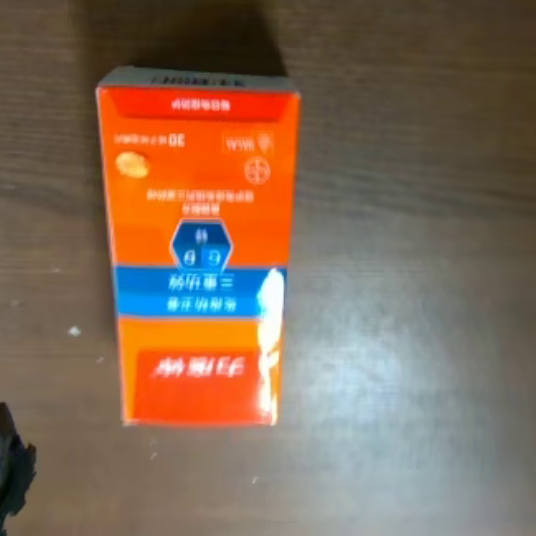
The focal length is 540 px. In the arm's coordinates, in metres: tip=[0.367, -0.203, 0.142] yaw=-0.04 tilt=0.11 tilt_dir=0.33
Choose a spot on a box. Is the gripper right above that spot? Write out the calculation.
Box: at (197, 129)
Spot straight below the gripper: (244, 220)
Gap right in the picture ≈ -0.015 m
Gap up in the picture ≈ 0.033 m
Picture right, in the arm's axes = (cos(yaw), sin(yaw)) = (cos(-0.04), sin(-0.04)) = (0.999, -0.040)
Picture up, in the arm's axes = (-sin(yaw), cos(yaw)) = (0.040, 0.999)
Move = gap right · picture right + gap up · picture up = -0.015 · (0.999, -0.040) + 0.033 · (0.040, 0.999) = (-0.014, 0.034) m
Goal = tip + move = (0.367, -0.203) + (-0.014, 0.034) = (0.353, -0.169) m
Length of the move = √((-0.014)² + 0.034²) = 0.037 m
Lined up (within 0.02 m)? 0.037 ≥ 0.02, so no
